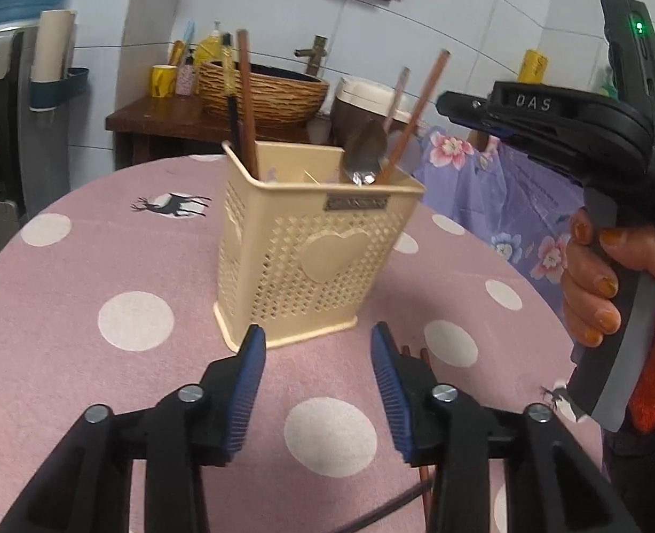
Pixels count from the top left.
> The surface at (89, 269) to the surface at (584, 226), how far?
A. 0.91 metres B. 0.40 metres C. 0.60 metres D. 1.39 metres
B
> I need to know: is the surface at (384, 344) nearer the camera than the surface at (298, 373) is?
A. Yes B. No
A
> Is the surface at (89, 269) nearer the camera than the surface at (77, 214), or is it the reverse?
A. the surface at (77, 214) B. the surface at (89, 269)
B
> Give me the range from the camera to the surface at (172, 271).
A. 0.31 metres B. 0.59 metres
A
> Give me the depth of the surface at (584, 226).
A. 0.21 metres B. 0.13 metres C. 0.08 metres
B
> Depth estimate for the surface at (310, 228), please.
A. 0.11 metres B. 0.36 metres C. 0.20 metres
C
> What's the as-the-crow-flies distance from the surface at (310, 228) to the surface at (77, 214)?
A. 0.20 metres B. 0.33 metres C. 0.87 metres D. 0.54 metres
B
